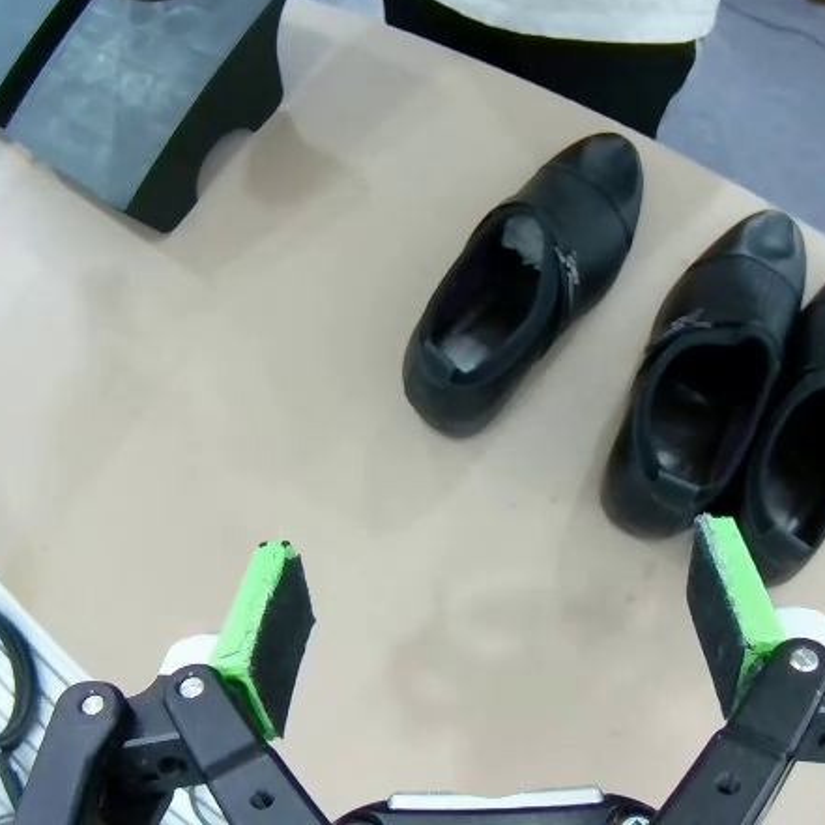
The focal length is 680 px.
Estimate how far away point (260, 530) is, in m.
0.44
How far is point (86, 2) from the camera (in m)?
0.54
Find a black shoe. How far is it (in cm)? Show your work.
Pixel: (547, 253)
Opposite edges: (474, 233), (571, 321)
Span in pixels = √((571 − 474)² + (321 − 233)²) = 131 px
True span ≈ 8.3 cm
Depth = focal length × true span / span in pixels = 680 × 8.3 / 131 = 43.1 cm
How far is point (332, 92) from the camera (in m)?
0.56
